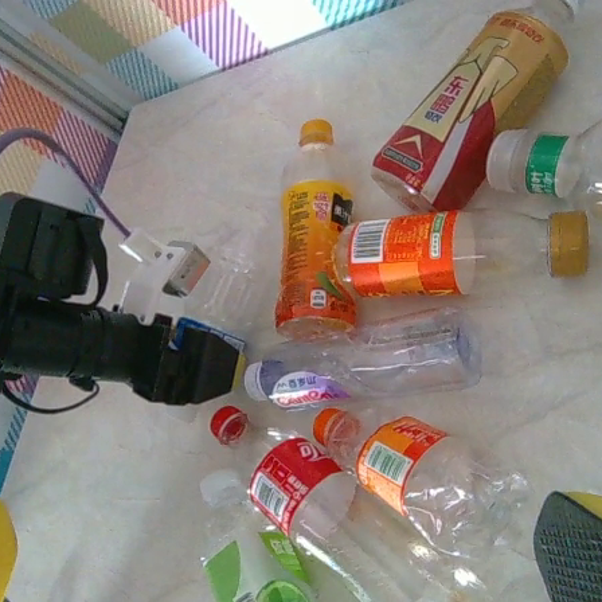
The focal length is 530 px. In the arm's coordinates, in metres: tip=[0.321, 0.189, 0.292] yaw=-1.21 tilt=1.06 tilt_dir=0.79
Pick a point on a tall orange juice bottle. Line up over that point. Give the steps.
Tall orange juice bottle: at (313, 309)
Spot straight below the gripper: (572, 559)
Error right in the image ~ -0.123 m
Error up in the image ~ 0.173 m
Image right, in the arm's axes = (cos(yaw), sin(yaw)) = (cos(-1.21), sin(-1.21)) = (0.353, -0.936)
Image up, in the arm's axes = (-sin(yaw), cos(yaw)) = (0.936, 0.353)
Move = error right * image right + error up * image up = -0.123 * (0.353, -0.936) + 0.173 * (0.936, 0.353) = (0.119, 0.176) m
Goal = tip + move = (0.321, 0.189) + (0.119, 0.176) = (0.440, 0.365) m
Length of the move = sqrt(0.119**2 + 0.176**2) = 0.212 m
Already lined up (within 0.02 m)? 0.212 >= 0.02, so no
